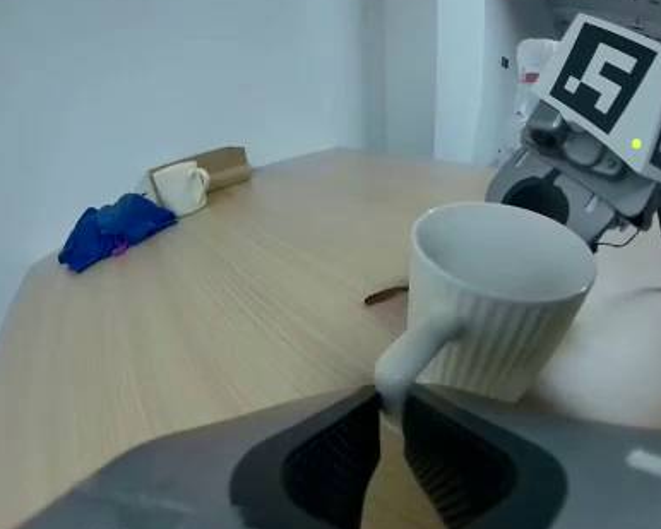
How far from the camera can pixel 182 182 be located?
1.518ft

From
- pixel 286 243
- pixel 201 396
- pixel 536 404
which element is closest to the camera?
pixel 536 404

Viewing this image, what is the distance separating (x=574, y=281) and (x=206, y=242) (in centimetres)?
41.3

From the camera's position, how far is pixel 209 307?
0.824 feet

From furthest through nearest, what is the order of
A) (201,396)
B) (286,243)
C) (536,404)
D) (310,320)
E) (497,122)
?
(497,122) → (286,243) → (310,320) → (201,396) → (536,404)

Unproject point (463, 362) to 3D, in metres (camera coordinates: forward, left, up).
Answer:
(0.108, -0.061, -0.047)

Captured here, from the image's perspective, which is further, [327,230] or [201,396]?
[327,230]

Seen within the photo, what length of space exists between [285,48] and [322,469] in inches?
37.74

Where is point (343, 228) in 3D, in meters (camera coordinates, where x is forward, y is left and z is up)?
(0.349, -0.017, 0.049)

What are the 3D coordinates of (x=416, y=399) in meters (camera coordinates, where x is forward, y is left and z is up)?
(0.087, -0.031, -0.051)

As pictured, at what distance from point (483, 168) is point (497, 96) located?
7.229ft

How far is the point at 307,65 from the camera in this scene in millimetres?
738

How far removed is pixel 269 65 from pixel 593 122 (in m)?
0.852

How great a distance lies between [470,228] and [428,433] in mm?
108

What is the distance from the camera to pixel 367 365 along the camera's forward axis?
17.2 centimetres

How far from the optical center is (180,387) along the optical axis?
0.581ft

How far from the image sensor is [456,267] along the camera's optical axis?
0.447ft

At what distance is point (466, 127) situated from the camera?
3.500ft

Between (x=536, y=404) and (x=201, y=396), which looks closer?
(x=536, y=404)

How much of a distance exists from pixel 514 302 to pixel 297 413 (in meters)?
0.093

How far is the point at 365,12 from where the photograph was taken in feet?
2.490

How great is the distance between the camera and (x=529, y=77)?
92.4 cm

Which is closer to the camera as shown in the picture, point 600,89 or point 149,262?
point 600,89
